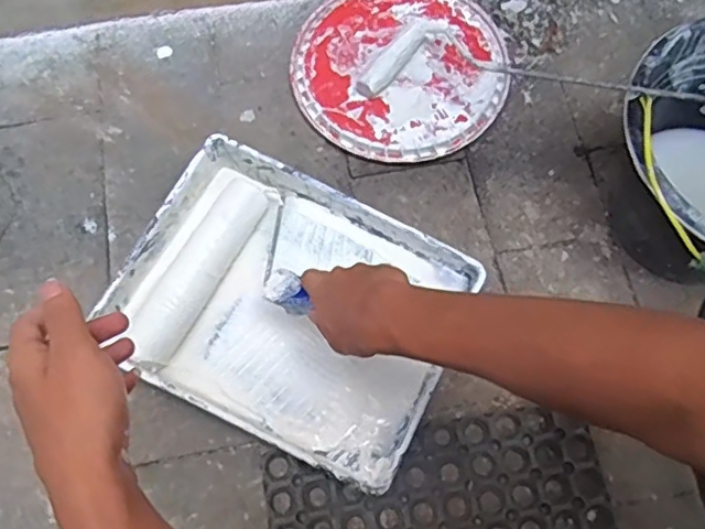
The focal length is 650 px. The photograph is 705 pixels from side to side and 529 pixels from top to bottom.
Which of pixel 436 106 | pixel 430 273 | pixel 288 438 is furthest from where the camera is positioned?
pixel 436 106

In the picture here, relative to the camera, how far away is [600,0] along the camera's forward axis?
927 millimetres

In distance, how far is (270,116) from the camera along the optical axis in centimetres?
86.5

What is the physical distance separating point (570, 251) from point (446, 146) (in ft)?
0.660

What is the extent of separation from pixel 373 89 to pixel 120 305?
15.95 inches

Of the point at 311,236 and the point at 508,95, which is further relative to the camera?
the point at 508,95

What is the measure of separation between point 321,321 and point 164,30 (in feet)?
1.835

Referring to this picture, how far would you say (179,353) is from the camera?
2.412 feet

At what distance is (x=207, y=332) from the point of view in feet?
2.424

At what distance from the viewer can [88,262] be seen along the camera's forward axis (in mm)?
801

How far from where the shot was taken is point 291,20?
0.921 m

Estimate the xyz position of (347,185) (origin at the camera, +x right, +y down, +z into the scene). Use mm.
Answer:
(-6, -100, 826)

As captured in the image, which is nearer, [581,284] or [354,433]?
[354,433]

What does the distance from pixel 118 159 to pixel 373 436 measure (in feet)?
1.574

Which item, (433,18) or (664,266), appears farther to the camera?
(433,18)

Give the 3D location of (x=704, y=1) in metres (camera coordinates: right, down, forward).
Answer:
(0.498, -0.372, 0.918)

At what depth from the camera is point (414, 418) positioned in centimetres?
68.6

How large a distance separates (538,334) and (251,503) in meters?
0.443

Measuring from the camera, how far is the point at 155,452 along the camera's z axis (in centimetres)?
70.9

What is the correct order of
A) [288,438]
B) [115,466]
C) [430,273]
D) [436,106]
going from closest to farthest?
[115,466] → [288,438] → [430,273] → [436,106]

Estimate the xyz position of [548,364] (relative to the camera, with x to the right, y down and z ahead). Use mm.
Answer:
(108, 55, 360)

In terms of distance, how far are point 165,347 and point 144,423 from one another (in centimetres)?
8.6

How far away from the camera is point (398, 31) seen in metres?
0.878
